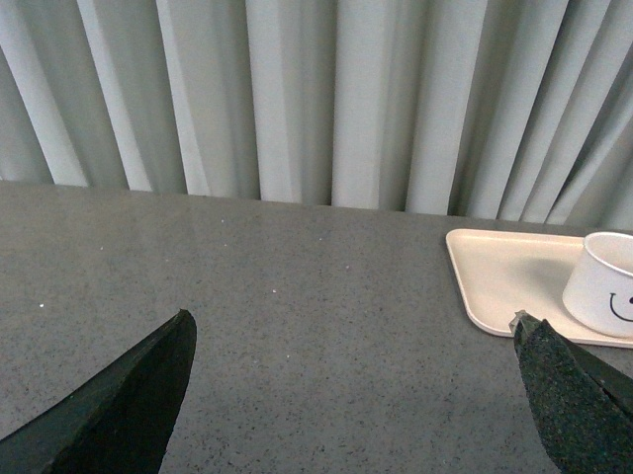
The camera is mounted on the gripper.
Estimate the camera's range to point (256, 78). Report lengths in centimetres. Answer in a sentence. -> Along the camera's viewing axis, point (256, 78) is 58.6 cm out.
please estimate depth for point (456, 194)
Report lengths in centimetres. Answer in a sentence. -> Along the camera's viewing axis, point (456, 194) is 69.3 cm out.
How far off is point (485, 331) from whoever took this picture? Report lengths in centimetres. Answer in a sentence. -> Looking through the camera, point (485, 331) is about 43.4 cm away.
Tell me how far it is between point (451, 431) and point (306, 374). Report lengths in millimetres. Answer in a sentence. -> The direct distance between point (451, 431) and point (306, 374) works out to 137 mm.
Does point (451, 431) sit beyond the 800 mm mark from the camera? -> nope
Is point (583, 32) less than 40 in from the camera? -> yep
